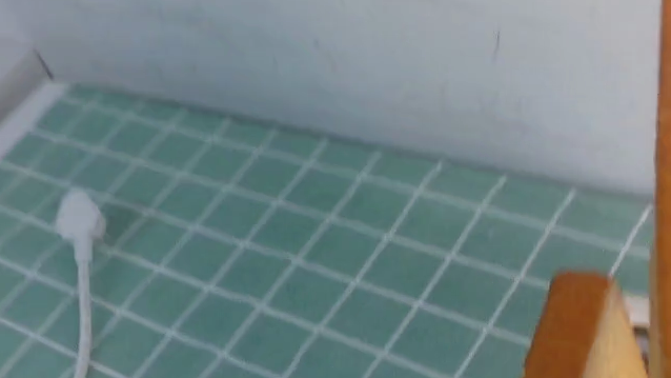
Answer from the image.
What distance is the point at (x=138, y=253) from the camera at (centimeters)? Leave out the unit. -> 67.0
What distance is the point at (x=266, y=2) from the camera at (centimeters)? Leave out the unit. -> 60.0
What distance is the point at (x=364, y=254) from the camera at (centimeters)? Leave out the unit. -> 61.0
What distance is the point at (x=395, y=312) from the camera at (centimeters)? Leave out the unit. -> 57.1
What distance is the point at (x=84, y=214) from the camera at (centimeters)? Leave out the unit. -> 66.4
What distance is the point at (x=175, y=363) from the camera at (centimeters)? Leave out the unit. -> 59.1
